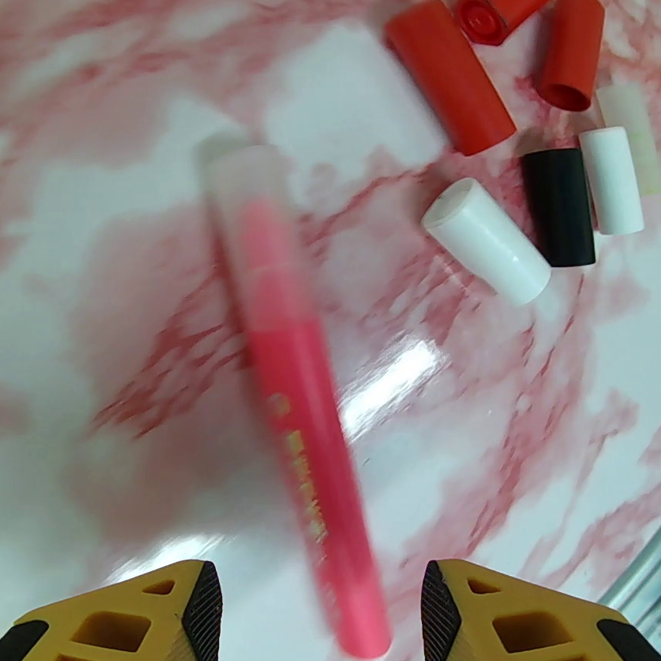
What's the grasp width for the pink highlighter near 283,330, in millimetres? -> 14 millimetres, roughly.
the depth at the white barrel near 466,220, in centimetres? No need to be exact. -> About 11 centimetres from the camera.
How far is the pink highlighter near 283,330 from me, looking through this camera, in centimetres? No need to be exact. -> 10 centimetres or so.
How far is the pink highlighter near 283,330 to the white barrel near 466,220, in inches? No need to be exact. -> My estimate is 2 inches.
